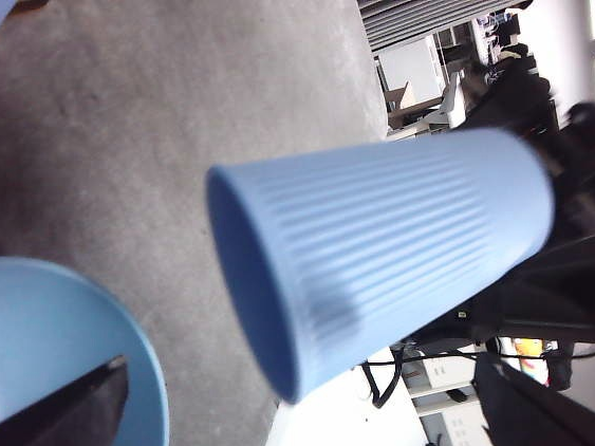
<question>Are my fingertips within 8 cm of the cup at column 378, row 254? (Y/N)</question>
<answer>Y.</answer>
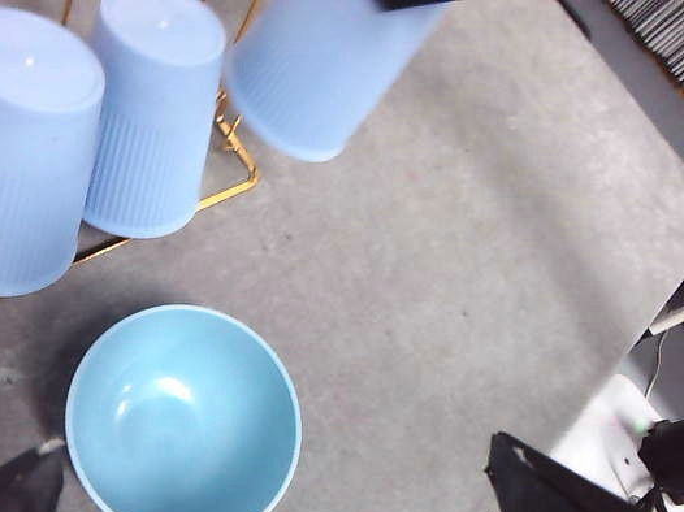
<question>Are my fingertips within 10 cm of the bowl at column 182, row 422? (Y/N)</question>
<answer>N.</answer>
